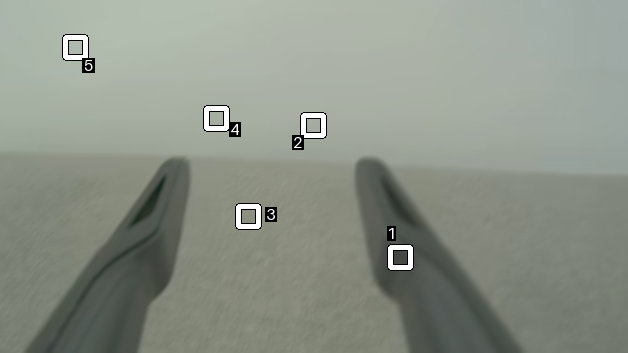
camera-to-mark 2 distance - 0.65 metres
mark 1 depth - 0.08 metres
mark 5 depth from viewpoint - 0.65 metres
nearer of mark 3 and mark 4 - mark 3
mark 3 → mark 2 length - 0.30 metres
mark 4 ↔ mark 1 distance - 0.62 metres
